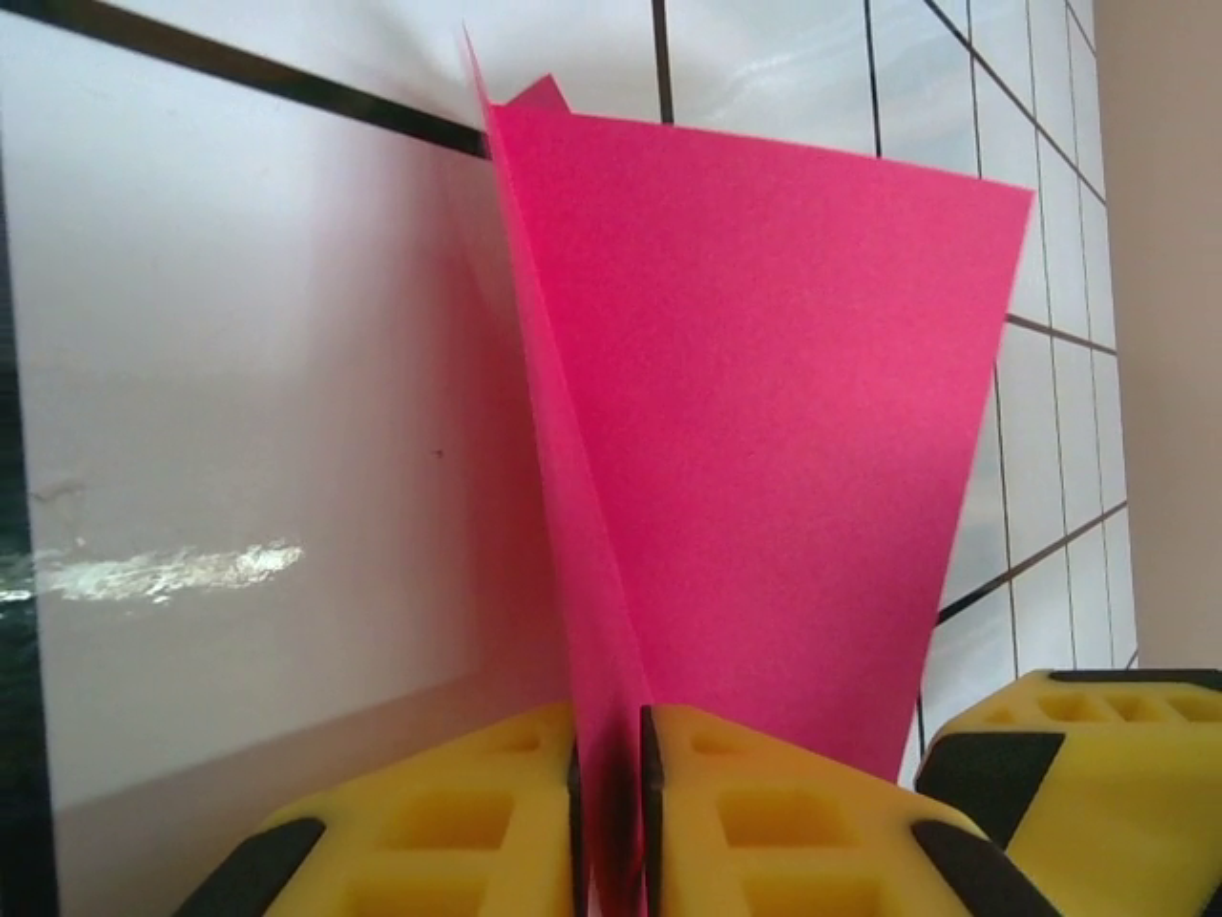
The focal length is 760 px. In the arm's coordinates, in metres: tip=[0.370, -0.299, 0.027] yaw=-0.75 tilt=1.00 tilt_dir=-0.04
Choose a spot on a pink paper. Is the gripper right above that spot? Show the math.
Pink paper: at (760, 319)
Where the gripper would land: (618, 738)
Offset right in the image ≈ 0.017 m
Offset up in the image ≈ 0.055 m
Image right, in the arm's axes = (cos(yaw), sin(yaw)) = (cos(-0.75), sin(-0.75)) = (0.732, -0.682)
Image up, in the arm's axes = (-sin(yaw), cos(yaw)) = (0.682, 0.732)
Move = offset right × image right + offset up × image up = 0.017 × (0.732, -0.682) + 0.055 × (0.682, 0.732) = (0.050, 0.029) m
Target = tip + move = (0.370, -0.299) + (0.050, 0.029) = (0.420, -0.270) m
Length of the move = √(0.050² + 0.029²) = 0.058 m
Lined up (within 0.02 m)? 0.058 ≥ 0.02, so no
